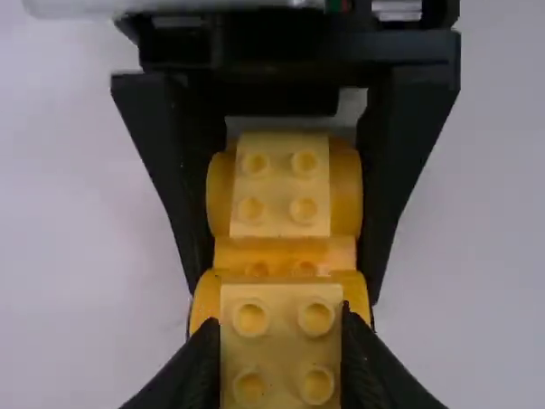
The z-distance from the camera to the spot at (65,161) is 0.179m.
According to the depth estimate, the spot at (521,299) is 0.132m from the camera.
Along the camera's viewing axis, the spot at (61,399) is 0.136m out.
